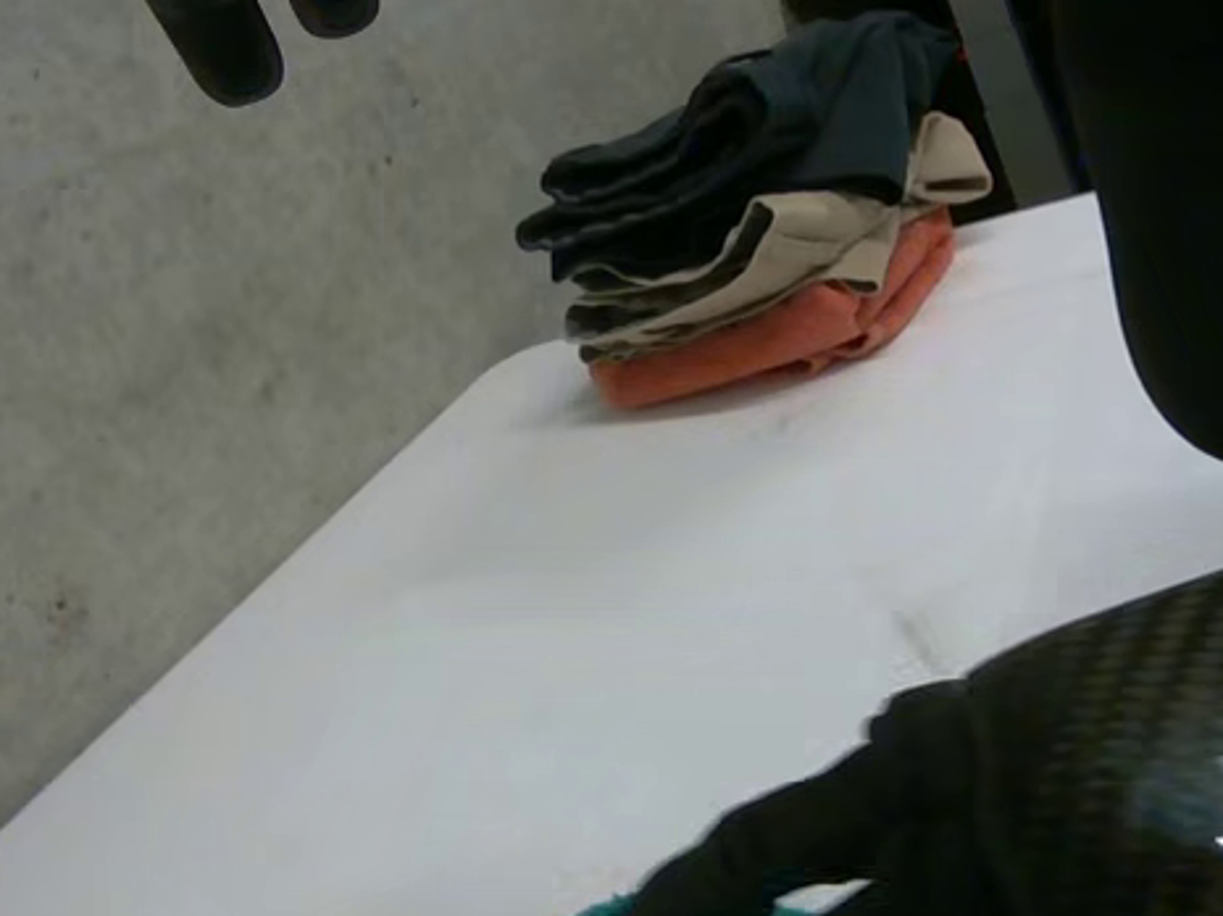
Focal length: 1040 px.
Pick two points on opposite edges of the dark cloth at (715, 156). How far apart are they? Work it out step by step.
Physical size ≈ 24.5 cm
Edge pixels: (545, 208), (935, 89)
Size in pixels = √((935 - 545)² + (208 - 89)²) = 408 px
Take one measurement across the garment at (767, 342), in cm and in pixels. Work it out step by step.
Physical size ≈ 22.8 cm
Edge pixels: (623, 407), (950, 262)
Size in pixels = √((950 - 623)² + (407 - 262)²) = 358 px
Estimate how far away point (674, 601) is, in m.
0.46
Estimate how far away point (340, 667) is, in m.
0.55
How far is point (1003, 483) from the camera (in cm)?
43.3
